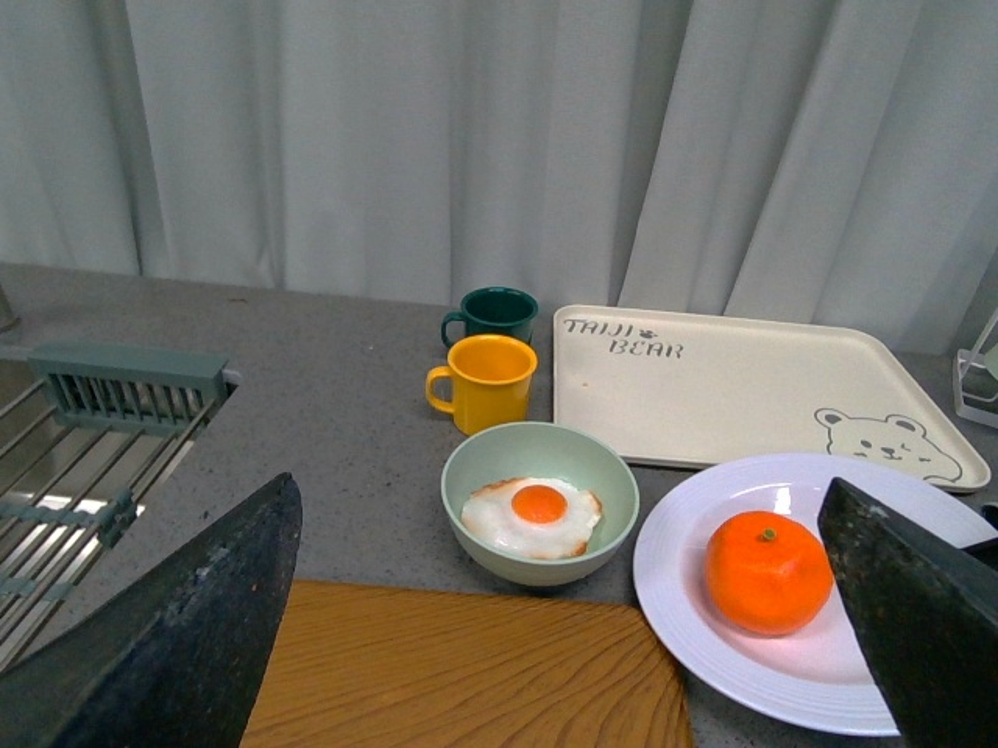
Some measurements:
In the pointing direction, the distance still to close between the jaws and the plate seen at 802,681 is fourteen centimetres.
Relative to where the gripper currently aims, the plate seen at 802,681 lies seventeen centimetres to the right and twenty-six centimetres down.
